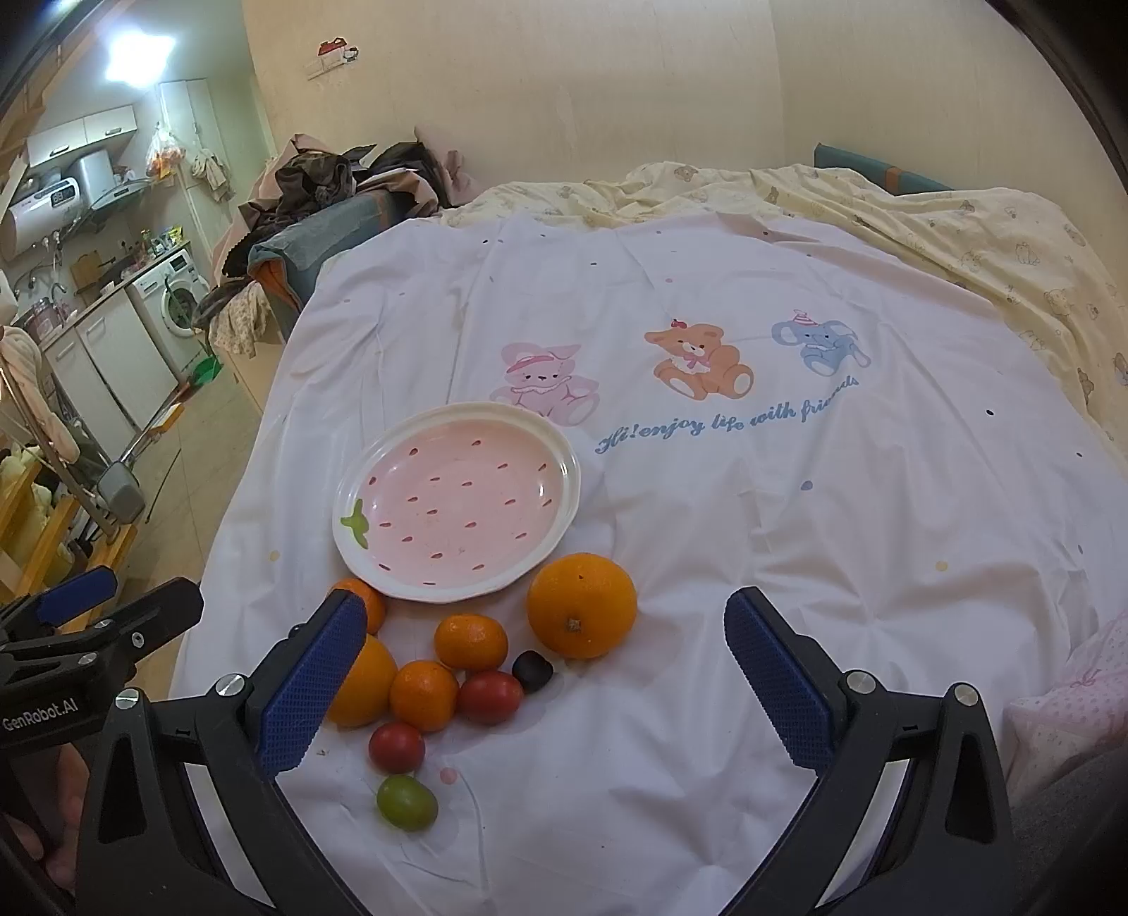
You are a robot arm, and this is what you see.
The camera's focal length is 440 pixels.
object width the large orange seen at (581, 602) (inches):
2.5
